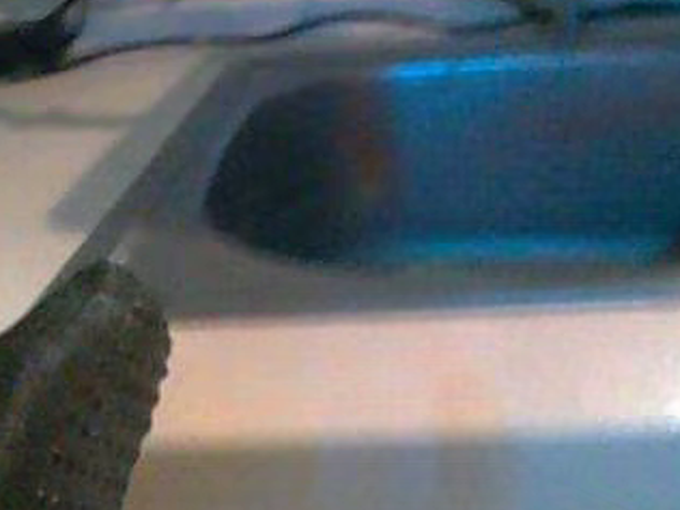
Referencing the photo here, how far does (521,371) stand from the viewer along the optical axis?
27.7cm

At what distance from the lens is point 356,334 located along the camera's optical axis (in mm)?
306

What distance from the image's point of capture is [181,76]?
0.654 metres

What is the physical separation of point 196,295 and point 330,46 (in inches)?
16.16

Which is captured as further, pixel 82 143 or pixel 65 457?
pixel 82 143

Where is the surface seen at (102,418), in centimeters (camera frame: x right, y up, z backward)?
(-2.3, -1.6, -8.6)

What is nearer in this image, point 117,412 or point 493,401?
point 117,412

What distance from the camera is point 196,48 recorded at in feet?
2.383

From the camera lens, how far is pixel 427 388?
0.899 ft

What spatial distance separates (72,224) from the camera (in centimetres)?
42.0

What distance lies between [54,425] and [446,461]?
0.621ft

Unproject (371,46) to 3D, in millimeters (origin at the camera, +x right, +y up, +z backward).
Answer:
(25, 168, -702)

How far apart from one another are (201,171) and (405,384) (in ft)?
0.808

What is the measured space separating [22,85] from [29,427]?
644 millimetres

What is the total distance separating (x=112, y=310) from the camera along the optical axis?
0.094 m

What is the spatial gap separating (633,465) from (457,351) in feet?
0.224

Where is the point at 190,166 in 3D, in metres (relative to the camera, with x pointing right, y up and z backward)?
(-0.084, 0.049, -0.490)

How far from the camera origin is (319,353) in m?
0.297

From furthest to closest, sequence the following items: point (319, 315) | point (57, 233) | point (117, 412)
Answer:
point (57, 233) → point (319, 315) → point (117, 412)

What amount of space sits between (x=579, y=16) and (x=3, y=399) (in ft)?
2.273

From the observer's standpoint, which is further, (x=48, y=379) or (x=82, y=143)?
(x=82, y=143)

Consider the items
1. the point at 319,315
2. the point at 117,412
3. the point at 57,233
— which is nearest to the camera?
the point at 117,412

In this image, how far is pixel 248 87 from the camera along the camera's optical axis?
0.623 meters
